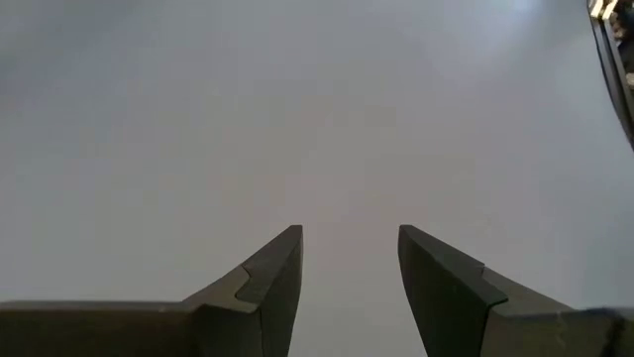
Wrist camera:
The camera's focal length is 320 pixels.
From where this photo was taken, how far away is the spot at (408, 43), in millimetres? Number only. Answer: 300
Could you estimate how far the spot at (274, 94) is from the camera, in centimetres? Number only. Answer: 24.7
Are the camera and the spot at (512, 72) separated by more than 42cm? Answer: no
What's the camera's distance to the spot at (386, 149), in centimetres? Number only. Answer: 23.0
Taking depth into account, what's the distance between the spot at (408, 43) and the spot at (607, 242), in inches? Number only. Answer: 8.6
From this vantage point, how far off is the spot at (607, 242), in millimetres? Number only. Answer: 206
